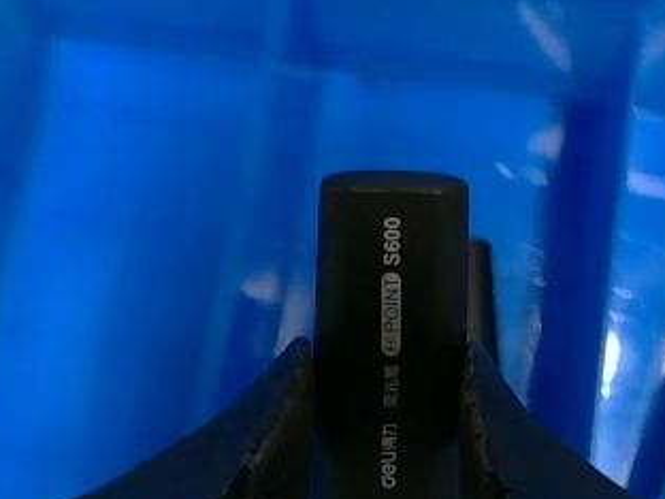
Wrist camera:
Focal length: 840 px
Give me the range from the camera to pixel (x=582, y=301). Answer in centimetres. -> 19cm
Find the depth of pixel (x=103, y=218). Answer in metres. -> 0.25m
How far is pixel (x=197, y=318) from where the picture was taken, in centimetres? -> 24cm
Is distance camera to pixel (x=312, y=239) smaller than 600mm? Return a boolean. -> True
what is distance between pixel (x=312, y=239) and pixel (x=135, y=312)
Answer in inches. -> 2in
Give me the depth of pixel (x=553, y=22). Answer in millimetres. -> 198mm
